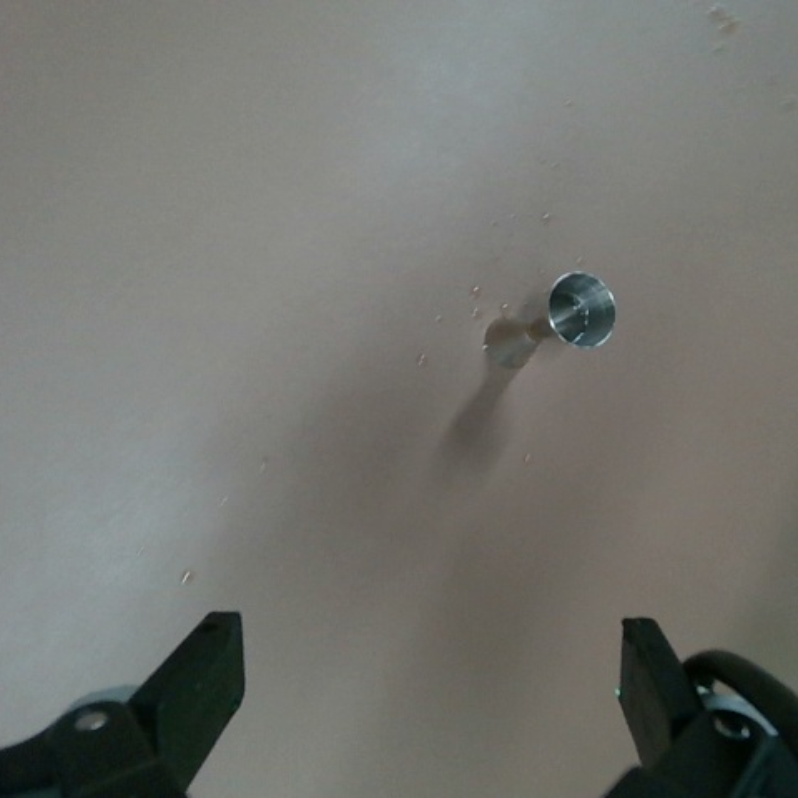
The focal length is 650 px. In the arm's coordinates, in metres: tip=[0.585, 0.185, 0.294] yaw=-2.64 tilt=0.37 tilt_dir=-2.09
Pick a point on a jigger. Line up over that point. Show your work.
Jigger: pixel (511, 339)
Where the gripper would land: (325, 539)
Offset right in the image ≈ 0.142 m
Offset up in the image ≈ 0.148 m
Image right, in the arm's axes = (cos(yaw), sin(yaw)) = (cos(-2.64), sin(-2.64)) = (-0.877, -0.481)
Image up, in the arm's axes = (-sin(yaw), cos(yaw)) = (0.481, -0.877)
Move = offset right × image right + offset up × image up = 0.142 × (-0.877, -0.481) + 0.148 × (0.481, -0.877) = (-0.053, -0.198) m
Target = tip + move = (0.585, 0.185) + (-0.053, -0.198) = (0.532, -0.013) m
Length of the move = √((-0.053)² + (-0.198)²) = 0.205 m
Already lined up (within 0.02 m)? 0.205 ≥ 0.02, so no
